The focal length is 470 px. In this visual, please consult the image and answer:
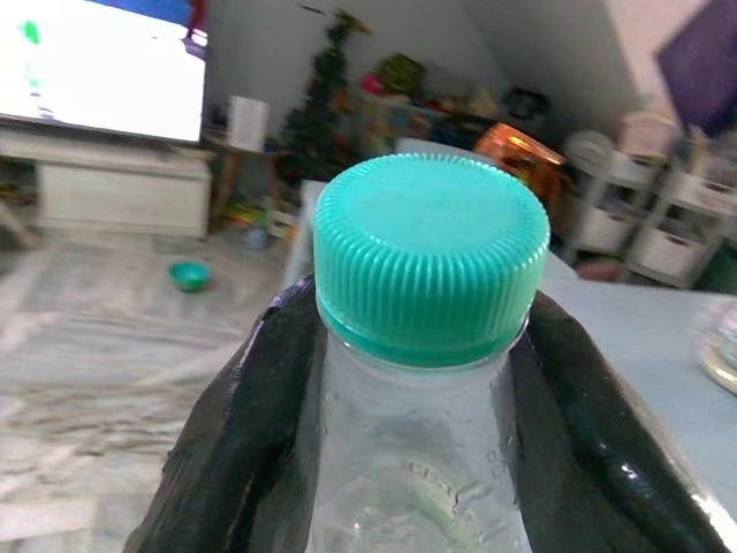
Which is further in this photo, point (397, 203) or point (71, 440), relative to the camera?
point (71, 440)

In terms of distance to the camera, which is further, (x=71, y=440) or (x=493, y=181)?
(x=71, y=440)

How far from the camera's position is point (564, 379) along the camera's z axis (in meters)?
0.061

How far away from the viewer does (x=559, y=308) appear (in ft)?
0.245

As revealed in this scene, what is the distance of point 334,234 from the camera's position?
6.3 centimetres

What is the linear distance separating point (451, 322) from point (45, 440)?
47.18 inches

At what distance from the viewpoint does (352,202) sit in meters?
0.068

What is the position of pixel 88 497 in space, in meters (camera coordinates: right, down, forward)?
(-0.540, 0.438, 0.901)

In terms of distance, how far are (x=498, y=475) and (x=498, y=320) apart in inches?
1.29

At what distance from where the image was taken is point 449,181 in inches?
2.86

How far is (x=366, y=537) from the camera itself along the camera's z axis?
0.090 meters

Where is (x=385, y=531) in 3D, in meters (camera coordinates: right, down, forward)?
(0.003, 0.051, 0.090)

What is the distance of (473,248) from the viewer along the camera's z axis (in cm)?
6.1

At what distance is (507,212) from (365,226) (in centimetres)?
2.1

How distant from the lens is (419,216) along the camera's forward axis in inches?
2.58

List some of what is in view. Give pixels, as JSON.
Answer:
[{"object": "clear bottle", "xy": [419, 472]}]
